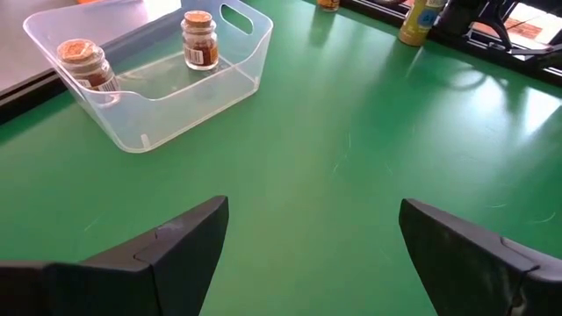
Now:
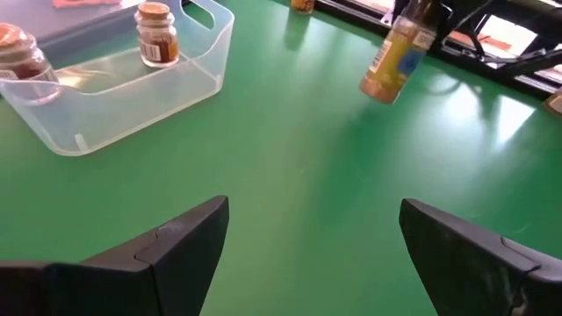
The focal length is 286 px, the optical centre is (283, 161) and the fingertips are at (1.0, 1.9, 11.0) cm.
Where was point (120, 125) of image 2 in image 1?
[175, 124]
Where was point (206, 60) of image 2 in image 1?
[247, 64]
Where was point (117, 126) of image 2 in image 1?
[172, 126]
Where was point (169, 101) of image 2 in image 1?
[215, 102]
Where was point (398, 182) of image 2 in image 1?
[422, 175]
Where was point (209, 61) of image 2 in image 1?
[249, 66]
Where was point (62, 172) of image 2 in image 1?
[128, 169]
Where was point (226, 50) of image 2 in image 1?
[264, 55]
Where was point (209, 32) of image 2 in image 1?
[247, 36]
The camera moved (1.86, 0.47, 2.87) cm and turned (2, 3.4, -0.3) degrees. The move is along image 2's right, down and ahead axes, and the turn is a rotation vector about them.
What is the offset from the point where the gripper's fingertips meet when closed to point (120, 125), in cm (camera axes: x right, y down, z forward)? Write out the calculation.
In image 1: (175, 124)
Lens distortion: small
Without the rotation = (175, 124) rotated by (-2, -3.4, 0.3) degrees = (156, 133)
Parallax in x = 156 − 120 = 36 px
Pixels from centre = 156 − 283 = -127 px
Depth = (focal length × move right − pixels from centre × move ahead) / parallax = (286 × 1.86 − (-127) × 2.87) / 36 = (531.96 − (-364.49)) / 36 = 896.45 / 36 = 24.9 cm
Right of the camera = (x − centre x) × depth / focal length = (120 − 283) × 24.9 / 286 = -14.2 cm
Down from the camera = (y − centre y) × depth / focal length = (125 − 161) × 24.9 / 286 = -3.1 cm
From the fingertips = (right, down, depth) − fingertips = (-14.2, -3.1, 24.9) − (1.0, 1.9, 11.0) = (-15.2, -5.0, 13.9) cm
Between the fingers? no
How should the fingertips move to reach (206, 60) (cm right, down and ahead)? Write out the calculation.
In image 1: (247, 64)
Lens distortion: small
Without the rotation = (247, 64) rotated by (-2, -3.4, 0.3) degrees = (231, 74)
Parallax in x = 231 − 206 = 25 px
Pixels from centre = 231 − 283 = -52 px
Depth = (focal length × move right − pixels from centre × move ahead) / parallax = (286 × 1.86 − (-52) × 2.87) / 25 = (531.96 − (-149.24)) / 25 = 681.2 / 25 = 27.2 cm
Right of the camera = (x − centre x) × depth / focal length = (206 − 283) × 27.2 / 286 = -7.3 cm
Down from the camera = (y − centre y) × depth / focal length = (60 − 161) × 27.2 / 286 = -9.6 cm
From the fingertips = (right, down, depth) − fingertips = (-7.3, -9.6, 27.2) − (1.0, 1.9, 11.0) = (-8.3, -11.5, 16.2) cm
Between the fingers? no
